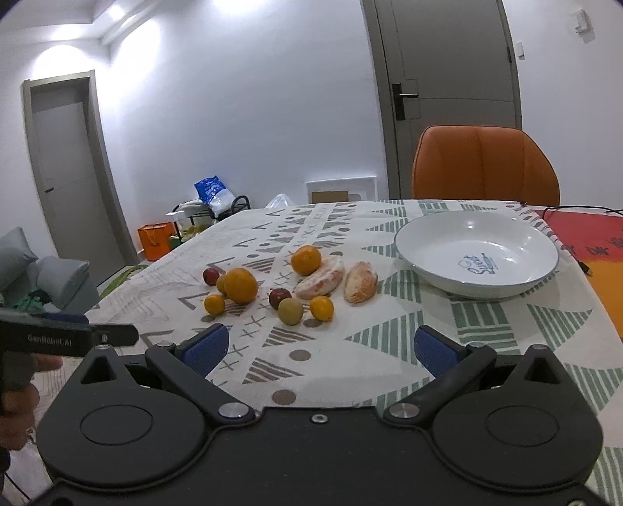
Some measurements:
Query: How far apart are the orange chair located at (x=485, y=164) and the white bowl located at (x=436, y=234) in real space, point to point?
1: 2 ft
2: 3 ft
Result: 1
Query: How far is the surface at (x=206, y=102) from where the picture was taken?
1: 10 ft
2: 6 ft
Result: 2
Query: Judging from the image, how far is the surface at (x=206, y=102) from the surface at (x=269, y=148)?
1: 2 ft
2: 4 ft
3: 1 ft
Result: 1
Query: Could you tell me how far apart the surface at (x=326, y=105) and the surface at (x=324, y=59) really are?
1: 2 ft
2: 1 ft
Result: 2
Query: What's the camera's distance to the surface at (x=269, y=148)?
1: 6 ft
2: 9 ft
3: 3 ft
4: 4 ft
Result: 1
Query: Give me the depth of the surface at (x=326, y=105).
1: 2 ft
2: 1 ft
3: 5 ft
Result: 3
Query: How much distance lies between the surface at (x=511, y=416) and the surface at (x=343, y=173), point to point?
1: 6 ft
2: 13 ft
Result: 1
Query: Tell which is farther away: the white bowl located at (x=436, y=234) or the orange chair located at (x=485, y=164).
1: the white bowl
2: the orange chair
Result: 2
